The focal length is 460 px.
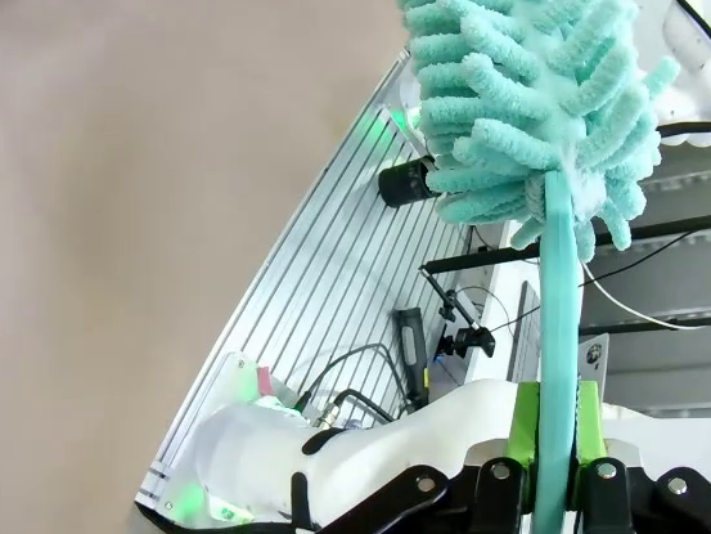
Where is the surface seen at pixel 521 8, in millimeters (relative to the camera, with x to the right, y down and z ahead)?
(57, -91, 138)

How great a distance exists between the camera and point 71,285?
1.165ft

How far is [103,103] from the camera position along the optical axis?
1.349 ft

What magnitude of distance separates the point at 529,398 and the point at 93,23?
53.1 cm

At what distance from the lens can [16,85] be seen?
0.318m

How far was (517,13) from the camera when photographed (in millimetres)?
138

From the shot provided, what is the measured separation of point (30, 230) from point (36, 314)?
71 millimetres

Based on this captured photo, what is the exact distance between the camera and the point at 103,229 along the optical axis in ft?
1.301

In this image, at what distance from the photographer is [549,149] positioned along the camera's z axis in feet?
0.406

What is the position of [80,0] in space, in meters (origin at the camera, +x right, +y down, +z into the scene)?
(-0.297, -0.295, 0.384)

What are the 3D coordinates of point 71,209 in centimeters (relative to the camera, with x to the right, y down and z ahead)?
(-25.8, -5.6, 36.7)

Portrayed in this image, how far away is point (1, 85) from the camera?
0.994ft

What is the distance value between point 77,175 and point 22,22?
173 mm

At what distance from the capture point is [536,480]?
0.333 ft

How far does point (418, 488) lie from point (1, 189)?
38.8 cm

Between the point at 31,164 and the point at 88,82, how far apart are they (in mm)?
116

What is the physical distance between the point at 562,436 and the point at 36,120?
45.2 centimetres

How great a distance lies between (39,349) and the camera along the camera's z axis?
0.314 m

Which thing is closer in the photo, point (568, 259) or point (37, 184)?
point (568, 259)
